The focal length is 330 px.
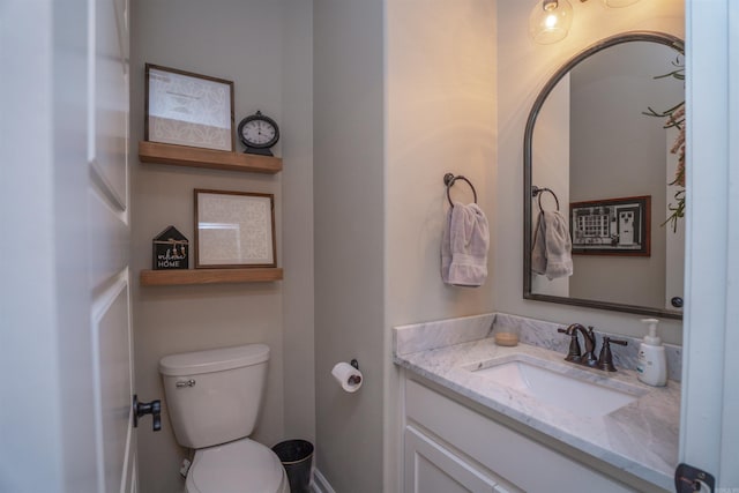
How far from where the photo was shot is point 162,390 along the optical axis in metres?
1.56

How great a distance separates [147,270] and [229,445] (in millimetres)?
868

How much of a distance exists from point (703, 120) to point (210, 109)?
1.82 metres

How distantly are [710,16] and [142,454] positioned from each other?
226cm

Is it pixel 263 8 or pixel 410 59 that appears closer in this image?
pixel 410 59

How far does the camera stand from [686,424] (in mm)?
511

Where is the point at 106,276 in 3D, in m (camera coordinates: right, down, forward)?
(-0.39, 0.04, 0.49)

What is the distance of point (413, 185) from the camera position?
1.27m

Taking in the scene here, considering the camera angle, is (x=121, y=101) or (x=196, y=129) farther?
(x=196, y=129)

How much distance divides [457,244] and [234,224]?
1129 mm

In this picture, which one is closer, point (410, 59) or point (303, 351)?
point (410, 59)

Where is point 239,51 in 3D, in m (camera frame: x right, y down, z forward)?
(-0.69, -1.04, 1.78)

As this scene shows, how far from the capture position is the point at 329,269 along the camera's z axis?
164 cm

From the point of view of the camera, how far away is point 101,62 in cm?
45

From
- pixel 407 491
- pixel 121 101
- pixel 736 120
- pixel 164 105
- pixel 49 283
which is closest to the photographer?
pixel 49 283

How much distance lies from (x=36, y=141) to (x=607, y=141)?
1461 mm

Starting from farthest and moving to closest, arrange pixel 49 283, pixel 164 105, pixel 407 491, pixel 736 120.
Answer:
pixel 164 105, pixel 407 491, pixel 736 120, pixel 49 283

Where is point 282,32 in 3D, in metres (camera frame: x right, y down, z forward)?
(-0.49, -1.21, 1.88)

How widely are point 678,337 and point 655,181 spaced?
0.49m

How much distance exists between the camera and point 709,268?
488 mm

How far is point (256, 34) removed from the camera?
1.82 m

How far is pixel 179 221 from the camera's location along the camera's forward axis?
1.62 metres

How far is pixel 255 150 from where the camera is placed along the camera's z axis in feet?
5.62
